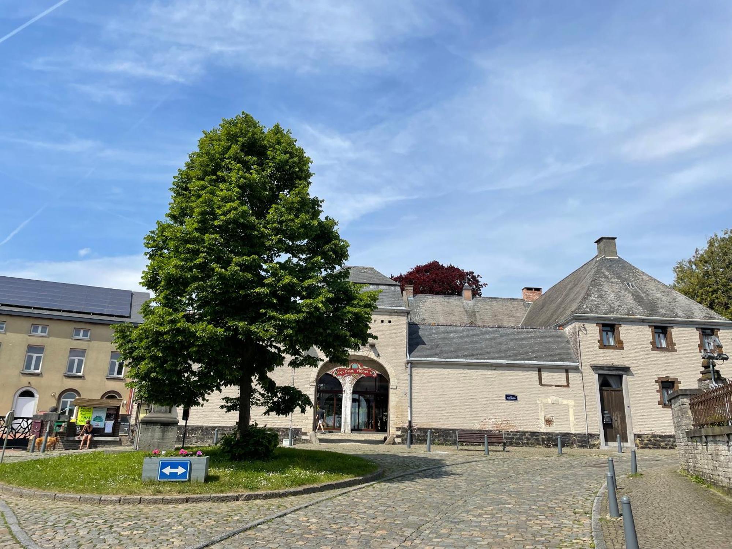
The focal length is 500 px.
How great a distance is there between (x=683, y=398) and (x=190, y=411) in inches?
822

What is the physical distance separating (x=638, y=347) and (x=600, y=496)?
1863 cm

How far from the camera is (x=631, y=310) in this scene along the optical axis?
26922 mm

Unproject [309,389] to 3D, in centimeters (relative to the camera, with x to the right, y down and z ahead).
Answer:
(-292, 596, 2558)

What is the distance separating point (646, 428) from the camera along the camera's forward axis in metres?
25.2

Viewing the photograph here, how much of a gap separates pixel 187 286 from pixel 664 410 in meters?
24.8

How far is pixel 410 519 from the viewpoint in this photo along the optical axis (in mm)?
8359

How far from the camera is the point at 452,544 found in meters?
6.94

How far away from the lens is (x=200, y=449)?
14688 mm

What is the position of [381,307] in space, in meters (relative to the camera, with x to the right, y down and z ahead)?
(0.84, 1.78, 26.27)

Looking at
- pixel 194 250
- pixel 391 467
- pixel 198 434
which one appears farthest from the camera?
pixel 198 434

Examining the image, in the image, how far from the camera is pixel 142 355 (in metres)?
12.4

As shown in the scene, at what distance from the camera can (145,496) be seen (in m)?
9.40

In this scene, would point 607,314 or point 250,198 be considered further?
point 607,314

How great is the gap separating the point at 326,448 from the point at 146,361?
33.8ft

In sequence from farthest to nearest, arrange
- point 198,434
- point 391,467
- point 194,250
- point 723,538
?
point 198,434, point 391,467, point 194,250, point 723,538

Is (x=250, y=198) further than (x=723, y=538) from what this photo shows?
Yes

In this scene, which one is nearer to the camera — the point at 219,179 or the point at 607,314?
the point at 219,179

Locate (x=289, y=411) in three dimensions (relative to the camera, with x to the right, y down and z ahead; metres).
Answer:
(-2.23, 3.98, 14.43)

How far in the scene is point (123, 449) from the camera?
1936cm

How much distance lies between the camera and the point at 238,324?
39.5ft

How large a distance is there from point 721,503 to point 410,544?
6.88 metres

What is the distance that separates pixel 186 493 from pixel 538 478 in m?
8.91
